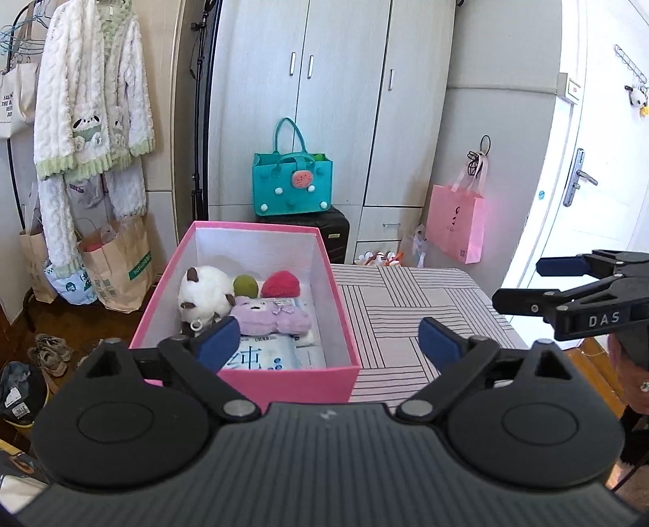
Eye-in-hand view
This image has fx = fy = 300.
Out of the purple plush and the teal bag @ x=289, y=183, which is the smaller object in actual size?
Answer:
The purple plush.
Tell me whether the purple plush needs to go down or up in the image to reach the teal bag @ x=289, y=183.
Answer:
Up.
in this photo, which way does the pink paper bag @ x=458, y=211 have to slide to end up at the black suitcase @ x=332, y=223: right or left?
Answer:
Left.
